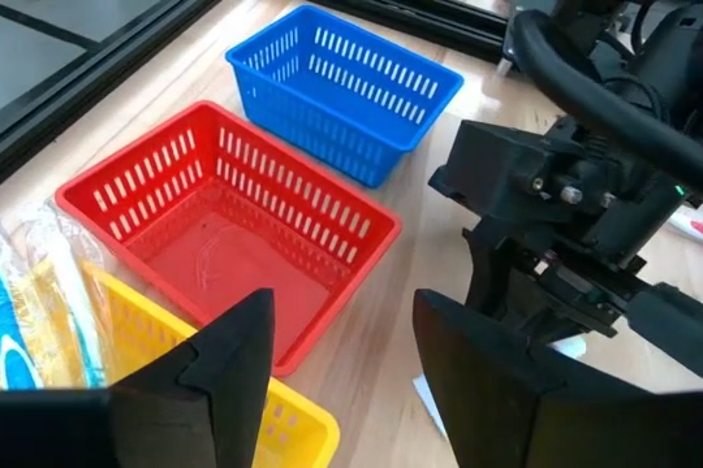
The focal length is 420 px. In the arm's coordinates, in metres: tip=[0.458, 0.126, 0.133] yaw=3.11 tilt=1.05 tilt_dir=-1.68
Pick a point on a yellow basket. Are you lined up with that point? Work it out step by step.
Yellow basket: pixel (300, 429)
Where the gripper would land if lowered straight down: (308, 409)
Error right in the picture ~ -0.001 m
Error up in the picture ~ -0.004 m
Picture right, in the arm's axes = (cos(yaw), sin(yaw)) = (cos(3.11), sin(3.11)) = (-1.000, 0.032)
Picture up, in the arm's axes = (-sin(yaw), cos(yaw)) = (-0.032, -1.000)
Move = error right * picture right + error up * picture up = -0.001 * (-1.000, 0.032) + (-0.004) * (-0.032, -1.000) = (0.001, 0.004) m
Goal = tip + move = (0.458, 0.126) + (0.001, 0.004) = (0.459, 0.130) m
Distance to move = sqrt(0.001**2 + 0.004**2) = 0.004 m
Lined up (within 0.02 m)? 0.004 < 0.02, so yes
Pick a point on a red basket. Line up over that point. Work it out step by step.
Red basket: pixel (219, 213)
Where the gripper would land if lowered straight down: (308, 409)
Error right in the picture ~ -0.055 m
Error up in the picture ~ 0.141 m
Picture right, in the arm's axes = (cos(yaw), sin(yaw)) = (cos(3.11), sin(3.11)) = (-1.000, 0.032)
Picture up, in the arm's axes = (-sin(yaw), cos(yaw)) = (-0.032, -1.000)
Move = error right * picture right + error up * picture up = -0.055 * (-1.000, 0.032) + 0.141 * (-0.032, -1.000) = (0.050, -0.143) m
Goal = tip + move = (0.458, 0.126) + (0.050, -0.143) = (0.508, -0.017) m
Distance to move = sqrt(0.050**2 + (-0.143)**2) = 0.151 m
Lined up already (within 0.02 m)? 0.151 >= 0.02, so no
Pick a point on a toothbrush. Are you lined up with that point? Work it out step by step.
Toothbrush: pixel (20, 372)
Where the gripper would land if lowered straight down: (308, 409)
Error right in the picture ~ -0.113 m
Error up in the picture ~ 0.007 m
Picture right, in the arm's axes = (cos(yaw), sin(yaw)) = (cos(3.11), sin(3.11)) = (-1.000, 0.032)
Picture up, in the arm's axes = (-sin(yaw), cos(yaw)) = (-0.032, -1.000)
Move = error right * picture right + error up * picture up = -0.113 * (-1.000, 0.032) + 0.007 * (-0.032, -1.000) = (0.113, -0.011) m
Goal = tip + move = (0.458, 0.126) + (0.113, -0.011) = (0.571, 0.115) m
Distance to move = sqrt(0.113**2 + (-0.011)**2) = 0.114 m
Lined up (within 0.02 m)? 0.114 >= 0.02, so no
